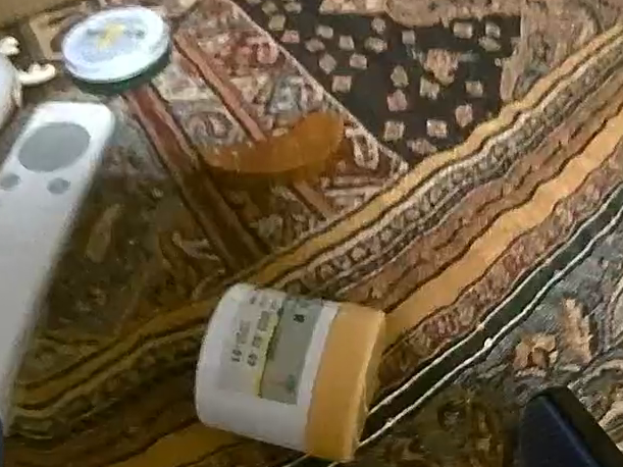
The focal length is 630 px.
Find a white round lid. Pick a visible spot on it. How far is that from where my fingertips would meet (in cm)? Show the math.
Where the fingertips would meet: pixel (265, 385), depth ~ 12.9 cm
White round lid: pixel (109, 47), depth ~ 27.1 cm
Ahead = object depth - fingertip depth = 27.1 - 12.9 = 14.2 cm
Right of the fingertips ~ -6.9 cm
Down from the fingertips ~ -11.1 cm
Distance = sqrt(ahead**2 + right**2 + down**2) = sqrt(14.2**2 + (-6.9)**2 + (-11.1)**2) = 19.3 cm
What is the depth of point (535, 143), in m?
0.233
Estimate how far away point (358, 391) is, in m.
0.139
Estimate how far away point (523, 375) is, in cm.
16.9
